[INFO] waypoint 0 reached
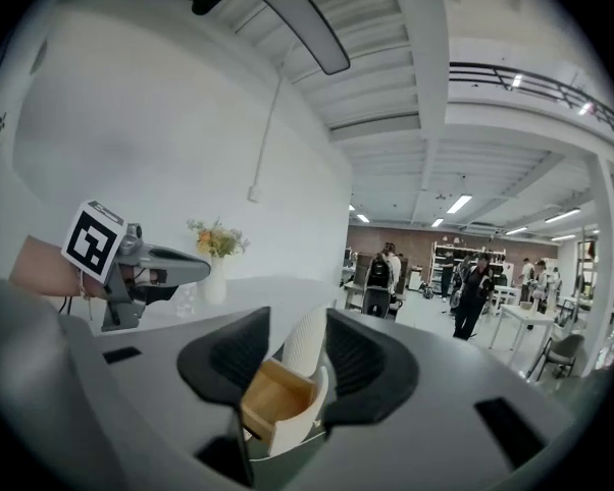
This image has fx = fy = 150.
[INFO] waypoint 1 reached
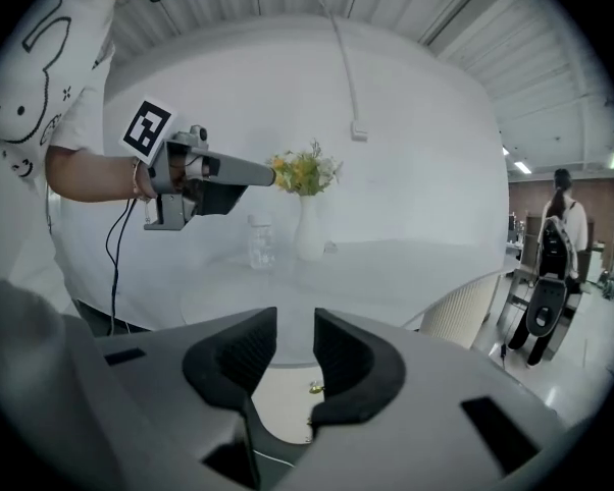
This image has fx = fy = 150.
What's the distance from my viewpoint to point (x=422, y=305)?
0.25 m.
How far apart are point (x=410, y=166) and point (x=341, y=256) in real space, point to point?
Roughly 0.74 m.
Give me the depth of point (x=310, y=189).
0.45 m.
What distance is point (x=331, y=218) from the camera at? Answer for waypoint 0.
Looks like 2.12 m.
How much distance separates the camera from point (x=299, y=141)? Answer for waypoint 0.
It's roughly 1.32 m from the lens.
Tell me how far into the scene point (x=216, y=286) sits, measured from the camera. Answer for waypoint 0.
0.60 m, roughly.
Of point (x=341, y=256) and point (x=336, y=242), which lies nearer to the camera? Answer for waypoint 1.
The nearer one is point (x=341, y=256).
